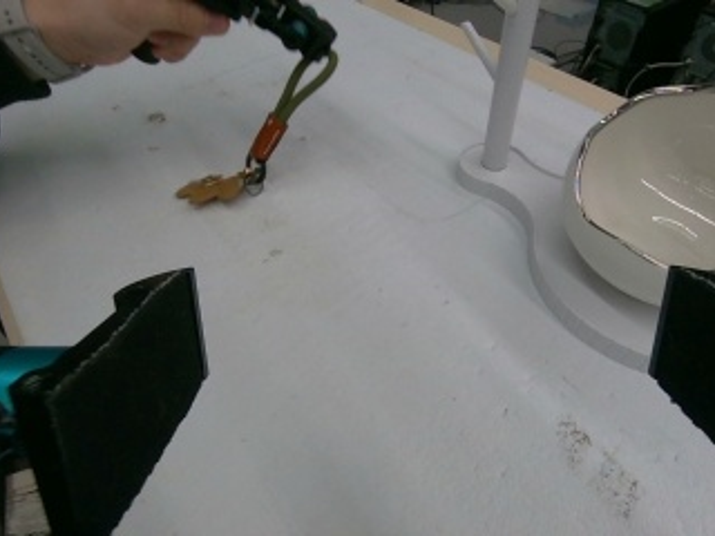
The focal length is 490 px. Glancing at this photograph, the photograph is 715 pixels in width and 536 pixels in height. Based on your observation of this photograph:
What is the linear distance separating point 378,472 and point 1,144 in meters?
0.468

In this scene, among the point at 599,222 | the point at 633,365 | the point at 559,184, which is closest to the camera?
the point at 633,365

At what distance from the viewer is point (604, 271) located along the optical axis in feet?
0.894

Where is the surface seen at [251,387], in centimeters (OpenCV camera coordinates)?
(-6.1, 6.9, 28.1)

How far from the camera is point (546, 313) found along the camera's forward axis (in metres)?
0.305

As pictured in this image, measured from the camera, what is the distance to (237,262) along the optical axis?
0.348 m

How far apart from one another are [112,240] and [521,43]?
32.3 centimetres

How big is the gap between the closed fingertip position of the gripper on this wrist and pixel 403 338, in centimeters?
19.1

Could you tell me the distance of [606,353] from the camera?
0.282 metres

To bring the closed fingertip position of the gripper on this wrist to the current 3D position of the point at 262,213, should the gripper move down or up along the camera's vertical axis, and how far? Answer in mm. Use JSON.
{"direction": "up", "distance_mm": 49}

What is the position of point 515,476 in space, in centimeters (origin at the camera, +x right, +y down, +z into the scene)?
(7.9, 10.5, 24.0)

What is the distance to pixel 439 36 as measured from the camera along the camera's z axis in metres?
0.592

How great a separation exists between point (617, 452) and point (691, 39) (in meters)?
1.694

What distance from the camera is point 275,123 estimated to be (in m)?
0.382

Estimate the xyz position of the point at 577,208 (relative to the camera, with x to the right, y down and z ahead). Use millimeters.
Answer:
(124, -33, 269)

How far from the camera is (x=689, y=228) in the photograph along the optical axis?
11.88 inches

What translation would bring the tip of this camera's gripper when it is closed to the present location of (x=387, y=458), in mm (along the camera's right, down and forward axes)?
(3, 92, 138)

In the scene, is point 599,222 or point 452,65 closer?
point 599,222

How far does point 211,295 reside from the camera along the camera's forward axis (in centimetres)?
32.9

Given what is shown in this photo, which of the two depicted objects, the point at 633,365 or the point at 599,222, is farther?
the point at 599,222

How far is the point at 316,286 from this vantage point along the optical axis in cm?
33.0

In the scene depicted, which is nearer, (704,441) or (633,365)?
(704,441)

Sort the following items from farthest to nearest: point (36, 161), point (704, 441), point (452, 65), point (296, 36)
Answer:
point (452, 65) > point (36, 161) > point (296, 36) > point (704, 441)

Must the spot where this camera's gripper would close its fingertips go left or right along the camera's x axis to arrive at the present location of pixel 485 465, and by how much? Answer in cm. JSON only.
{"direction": "right", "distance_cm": 5.3}

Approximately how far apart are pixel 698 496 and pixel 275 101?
462 millimetres

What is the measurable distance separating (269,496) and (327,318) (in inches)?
4.36

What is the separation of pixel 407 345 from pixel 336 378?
0.048m
